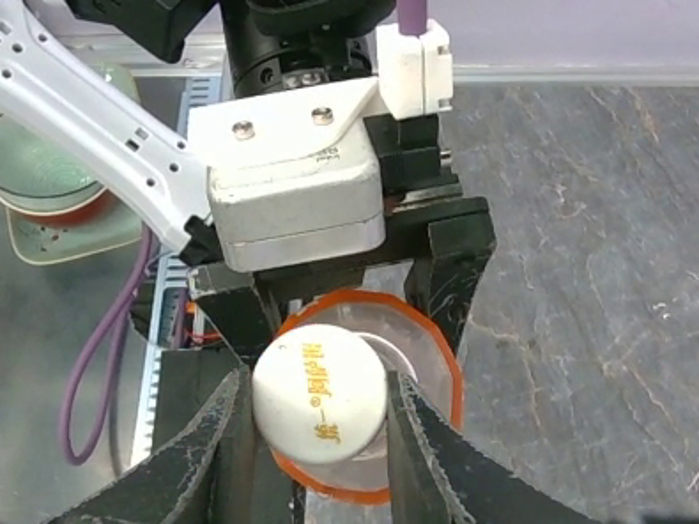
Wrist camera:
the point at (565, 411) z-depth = 0.55 m.
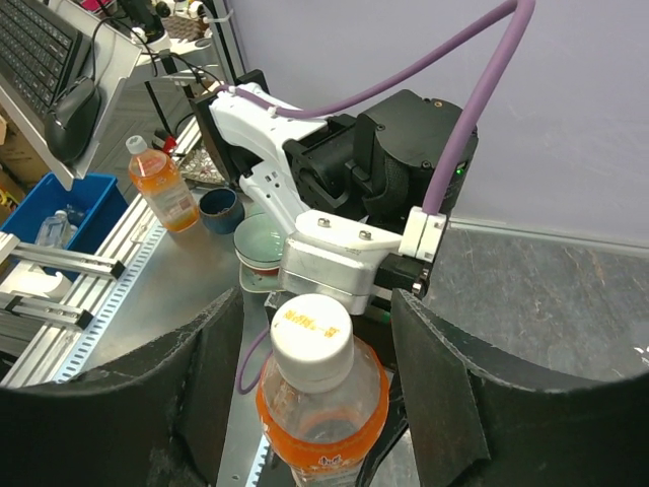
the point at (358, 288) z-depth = 0.16 m.
